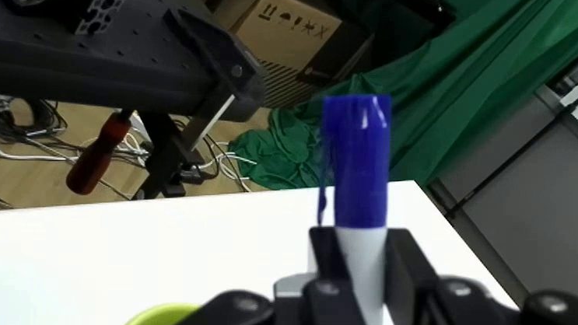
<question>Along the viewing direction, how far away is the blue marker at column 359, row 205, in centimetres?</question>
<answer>16.2 centimetres</answer>
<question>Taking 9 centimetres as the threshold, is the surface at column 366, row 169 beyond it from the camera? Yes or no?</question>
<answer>yes</answer>
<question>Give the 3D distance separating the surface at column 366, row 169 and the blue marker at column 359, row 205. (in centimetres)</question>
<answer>1.0 centimetres</answer>
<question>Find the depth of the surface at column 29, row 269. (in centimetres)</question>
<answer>28.8 centimetres</answer>
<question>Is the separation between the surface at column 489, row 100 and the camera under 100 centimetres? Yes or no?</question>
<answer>no</answer>
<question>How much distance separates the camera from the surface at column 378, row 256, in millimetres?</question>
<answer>161 millimetres</answer>
